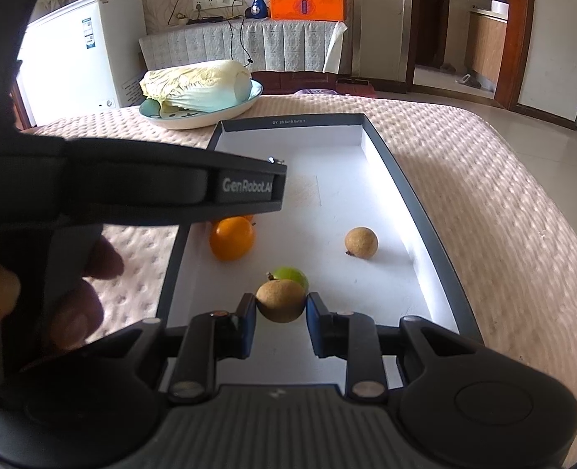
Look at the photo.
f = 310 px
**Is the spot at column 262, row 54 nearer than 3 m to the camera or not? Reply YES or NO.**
YES.

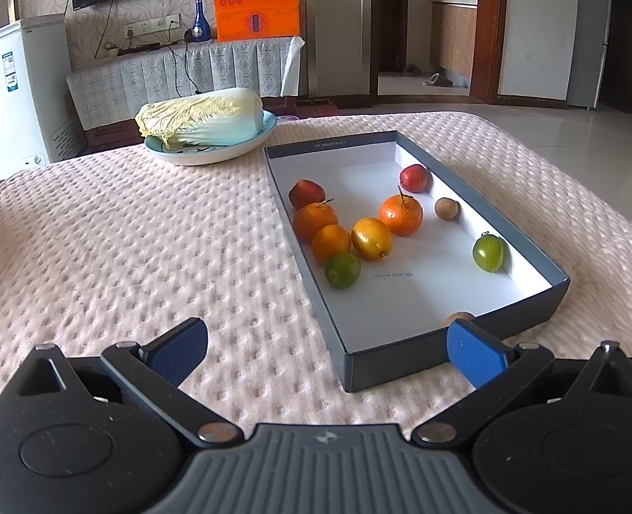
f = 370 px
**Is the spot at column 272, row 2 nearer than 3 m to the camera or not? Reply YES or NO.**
YES.

